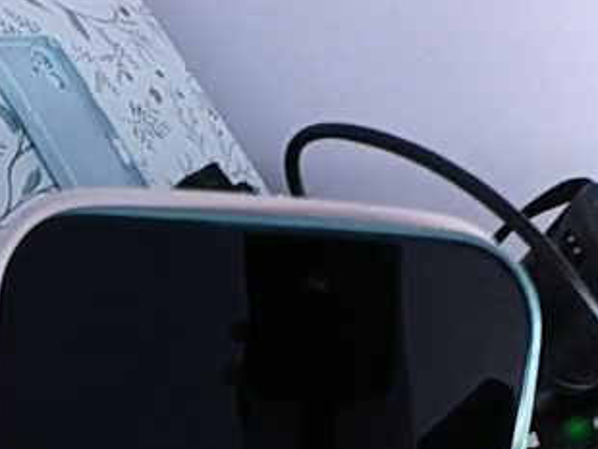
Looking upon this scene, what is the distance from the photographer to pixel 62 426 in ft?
0.245

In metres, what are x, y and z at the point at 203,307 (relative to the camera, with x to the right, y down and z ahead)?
(-0.011, 0.010, 0.078)

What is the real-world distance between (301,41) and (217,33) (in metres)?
0.090

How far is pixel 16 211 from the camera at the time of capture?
0.322 metres

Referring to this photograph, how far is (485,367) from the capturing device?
3.11 inches

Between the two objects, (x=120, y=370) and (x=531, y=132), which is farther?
(x=531, y=132)

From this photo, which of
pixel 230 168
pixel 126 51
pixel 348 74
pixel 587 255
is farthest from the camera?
pixel 348 74

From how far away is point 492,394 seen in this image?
0.259 feet

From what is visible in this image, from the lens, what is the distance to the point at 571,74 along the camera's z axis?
591 millimetres

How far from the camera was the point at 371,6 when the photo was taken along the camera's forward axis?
62.2cm

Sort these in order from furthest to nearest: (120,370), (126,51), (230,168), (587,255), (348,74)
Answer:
(348,74)
(230,168)
(126,51)
(587,255)
(120,370)

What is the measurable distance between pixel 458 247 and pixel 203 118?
53.7 centimetres

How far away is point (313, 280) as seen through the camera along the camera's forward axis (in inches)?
3.10

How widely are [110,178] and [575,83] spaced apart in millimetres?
442

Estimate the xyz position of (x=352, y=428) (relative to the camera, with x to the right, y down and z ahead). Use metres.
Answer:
(0.007, 0.025, 0.077)

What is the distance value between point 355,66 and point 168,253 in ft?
1.923

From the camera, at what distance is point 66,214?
7.9 centimetres

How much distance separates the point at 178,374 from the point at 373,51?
1.943ft

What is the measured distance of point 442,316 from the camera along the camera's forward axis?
0.260 feet

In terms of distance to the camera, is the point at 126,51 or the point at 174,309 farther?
the point at 126,51

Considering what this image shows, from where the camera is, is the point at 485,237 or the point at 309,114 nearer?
the point at 485,237

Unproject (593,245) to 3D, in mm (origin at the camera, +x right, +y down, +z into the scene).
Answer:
(99, 6, 206)

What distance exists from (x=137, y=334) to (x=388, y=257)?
1.25 inches
